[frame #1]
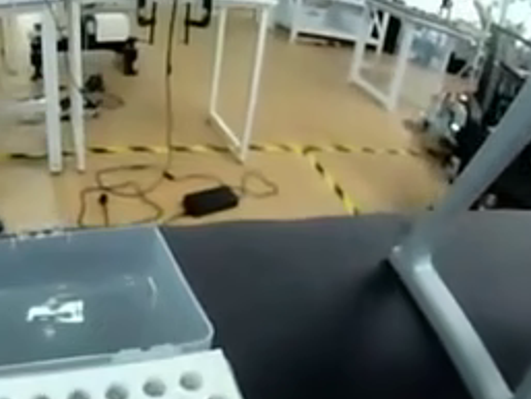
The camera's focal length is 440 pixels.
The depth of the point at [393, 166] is 2.34m.
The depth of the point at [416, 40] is 4.69m.
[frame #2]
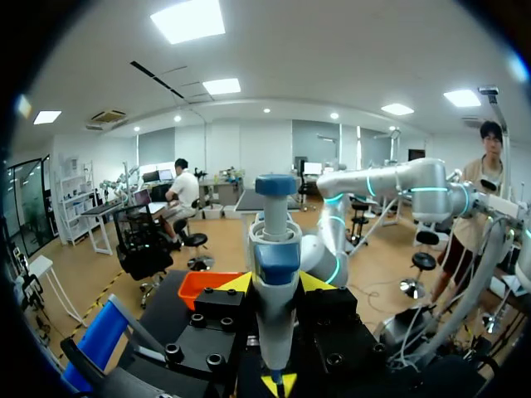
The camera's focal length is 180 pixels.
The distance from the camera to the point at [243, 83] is 2.44m.
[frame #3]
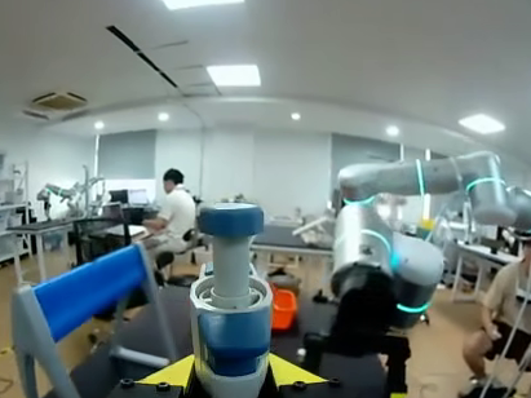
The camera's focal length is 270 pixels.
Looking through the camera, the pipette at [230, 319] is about 0.07m away.
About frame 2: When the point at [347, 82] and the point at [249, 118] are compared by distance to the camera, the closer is the point at [347, 82].
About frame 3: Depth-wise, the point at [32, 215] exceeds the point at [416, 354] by 1.99m.
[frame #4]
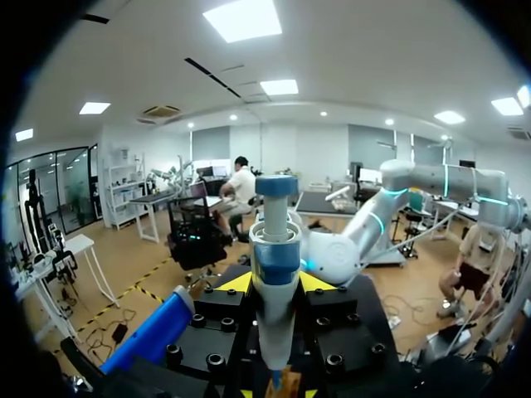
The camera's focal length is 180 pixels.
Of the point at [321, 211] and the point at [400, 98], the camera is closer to the point at [321, 211].
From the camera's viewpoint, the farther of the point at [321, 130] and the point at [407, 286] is the point at [321, 130].
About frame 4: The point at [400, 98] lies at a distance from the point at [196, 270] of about 4.33m.
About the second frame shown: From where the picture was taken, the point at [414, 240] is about 2.38m away.
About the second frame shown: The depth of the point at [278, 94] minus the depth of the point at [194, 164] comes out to -1.85m.
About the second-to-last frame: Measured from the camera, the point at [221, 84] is 3.46m away.
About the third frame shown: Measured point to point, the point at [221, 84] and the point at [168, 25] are 1.49m apart.
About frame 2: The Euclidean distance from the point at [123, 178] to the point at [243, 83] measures 2.64m.
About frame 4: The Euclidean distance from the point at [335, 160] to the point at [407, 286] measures 4.14m.
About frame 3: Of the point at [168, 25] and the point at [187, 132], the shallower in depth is the point at [168, 25].
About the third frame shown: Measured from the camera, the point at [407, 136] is 4.87m away.
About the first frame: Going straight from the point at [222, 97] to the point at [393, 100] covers 1.32m.
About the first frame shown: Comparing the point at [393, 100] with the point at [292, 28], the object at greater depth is the point at [292, 28].
